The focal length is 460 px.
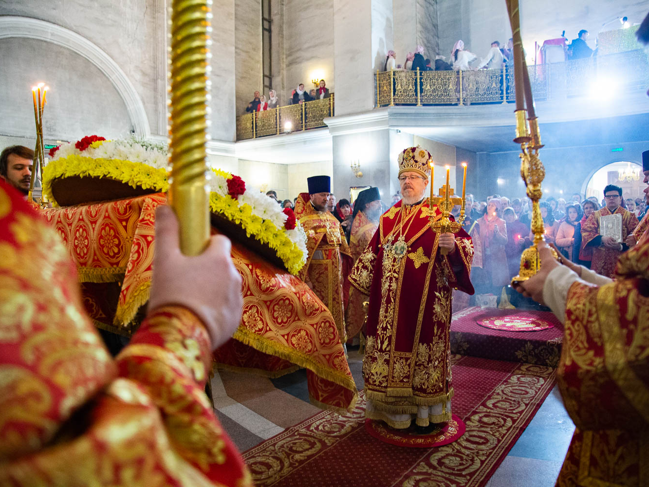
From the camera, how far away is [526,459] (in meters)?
2.96

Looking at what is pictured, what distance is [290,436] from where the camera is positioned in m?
3.27

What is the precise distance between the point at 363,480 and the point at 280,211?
1.88 m

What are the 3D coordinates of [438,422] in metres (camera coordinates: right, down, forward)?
(0.82, 1.29, 3.29)

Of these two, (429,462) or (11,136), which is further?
(11,136)

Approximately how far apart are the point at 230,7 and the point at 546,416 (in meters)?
16.2

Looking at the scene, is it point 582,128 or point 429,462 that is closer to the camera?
point 429,462

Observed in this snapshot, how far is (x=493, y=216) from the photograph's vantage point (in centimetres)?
793

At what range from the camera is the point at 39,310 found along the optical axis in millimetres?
425

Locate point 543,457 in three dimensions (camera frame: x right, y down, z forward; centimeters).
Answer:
(143, 139, 297)

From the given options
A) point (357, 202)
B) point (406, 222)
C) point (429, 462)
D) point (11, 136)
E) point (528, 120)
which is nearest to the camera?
point (528, 120)

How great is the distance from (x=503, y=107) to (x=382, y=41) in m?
3.84

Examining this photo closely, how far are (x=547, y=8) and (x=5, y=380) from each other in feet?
63.9

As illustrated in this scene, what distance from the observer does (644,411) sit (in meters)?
0.92

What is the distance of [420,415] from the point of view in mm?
3275

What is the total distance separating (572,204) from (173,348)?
8.87 m

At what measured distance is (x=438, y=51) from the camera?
1749 centimetres

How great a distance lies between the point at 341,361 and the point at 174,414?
3.65ft

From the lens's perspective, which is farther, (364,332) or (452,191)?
(364,332)

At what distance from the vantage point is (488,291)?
8.13 metres

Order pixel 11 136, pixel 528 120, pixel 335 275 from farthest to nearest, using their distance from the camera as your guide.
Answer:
1. pixel 11 136
2. pixel 335 275
3. pixel 528 120

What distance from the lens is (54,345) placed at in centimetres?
42

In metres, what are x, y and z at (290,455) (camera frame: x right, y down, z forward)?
(-0.22, 1.37, 2.99)
